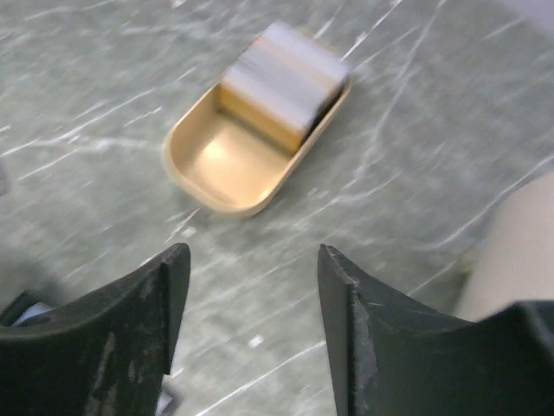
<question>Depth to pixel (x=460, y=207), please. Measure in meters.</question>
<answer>0.374 meters</answer>
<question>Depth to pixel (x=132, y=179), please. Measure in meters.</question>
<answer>0.348 meters</answer>
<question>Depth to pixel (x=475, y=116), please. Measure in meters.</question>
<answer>0.404 meters</answer>
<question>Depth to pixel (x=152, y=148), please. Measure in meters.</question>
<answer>0.358 meters</answer>
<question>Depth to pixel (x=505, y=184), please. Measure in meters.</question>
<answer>0.386 meters</answer>
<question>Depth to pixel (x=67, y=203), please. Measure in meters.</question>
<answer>0.336 meters</answer>
